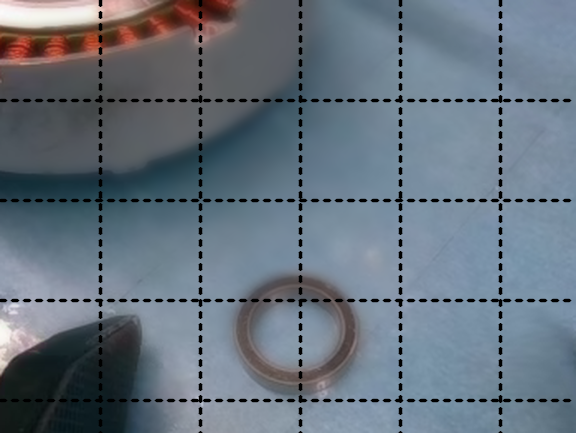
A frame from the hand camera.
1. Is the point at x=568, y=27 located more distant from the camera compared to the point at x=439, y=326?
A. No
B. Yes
B
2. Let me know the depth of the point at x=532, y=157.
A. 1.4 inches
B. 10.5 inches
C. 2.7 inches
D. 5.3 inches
D
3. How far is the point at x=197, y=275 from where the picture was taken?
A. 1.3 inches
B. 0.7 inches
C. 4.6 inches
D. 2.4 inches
C
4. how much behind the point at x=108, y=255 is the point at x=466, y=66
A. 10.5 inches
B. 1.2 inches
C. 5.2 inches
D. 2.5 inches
B
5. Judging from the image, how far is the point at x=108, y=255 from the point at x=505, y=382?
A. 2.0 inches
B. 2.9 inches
B
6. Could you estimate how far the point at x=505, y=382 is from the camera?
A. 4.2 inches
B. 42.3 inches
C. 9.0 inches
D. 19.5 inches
A
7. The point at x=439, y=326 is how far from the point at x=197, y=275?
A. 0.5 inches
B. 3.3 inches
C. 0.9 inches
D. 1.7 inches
D
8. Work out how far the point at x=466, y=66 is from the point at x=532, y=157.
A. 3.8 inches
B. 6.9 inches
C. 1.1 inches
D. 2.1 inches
C
